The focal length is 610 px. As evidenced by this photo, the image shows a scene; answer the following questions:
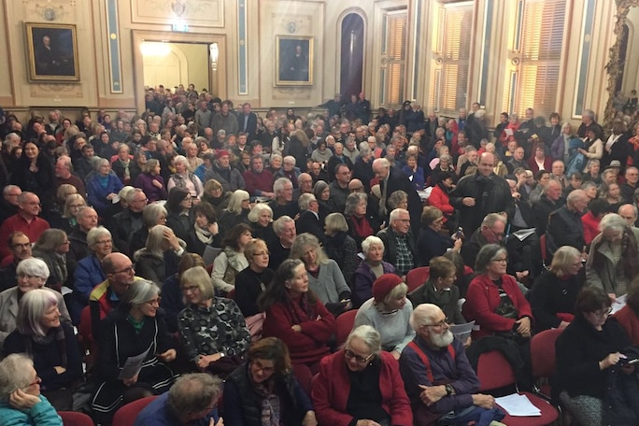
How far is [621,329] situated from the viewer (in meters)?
3.94

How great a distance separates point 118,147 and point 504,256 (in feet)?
24.9

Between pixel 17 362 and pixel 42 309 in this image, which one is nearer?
pixel 17 362

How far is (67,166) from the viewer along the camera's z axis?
7250 mm

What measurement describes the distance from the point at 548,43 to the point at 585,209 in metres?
6.59

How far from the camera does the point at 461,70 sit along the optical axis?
13.6 meters

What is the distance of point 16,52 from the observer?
1439 centimetres

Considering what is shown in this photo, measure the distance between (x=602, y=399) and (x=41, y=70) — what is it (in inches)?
565

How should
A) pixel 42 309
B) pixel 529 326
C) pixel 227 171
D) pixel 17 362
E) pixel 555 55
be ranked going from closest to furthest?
pixel 17 362 → pixel 42 309 → pixel 529 326 → pixel 227 171 → pixel 555 55

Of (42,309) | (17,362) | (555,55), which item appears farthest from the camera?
(555,55)

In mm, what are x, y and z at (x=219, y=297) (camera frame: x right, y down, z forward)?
(-706, 596, 4323)

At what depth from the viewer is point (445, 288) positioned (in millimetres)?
4360

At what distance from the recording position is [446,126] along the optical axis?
501 inches

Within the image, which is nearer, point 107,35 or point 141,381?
point 141,381

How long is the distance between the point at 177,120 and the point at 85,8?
384cm

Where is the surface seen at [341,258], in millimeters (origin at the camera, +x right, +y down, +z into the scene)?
(197, 404, 5447)

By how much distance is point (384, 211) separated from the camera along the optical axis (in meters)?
6.98

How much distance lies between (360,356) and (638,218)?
14.2ft

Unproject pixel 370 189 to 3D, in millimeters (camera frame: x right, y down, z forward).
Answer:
(646, -301, 7750)

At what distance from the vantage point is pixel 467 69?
13.4m

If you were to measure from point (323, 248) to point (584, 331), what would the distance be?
235 centimetres

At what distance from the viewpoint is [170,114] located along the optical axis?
1420cm

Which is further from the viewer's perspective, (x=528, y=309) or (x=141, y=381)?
(x=528, y=309)
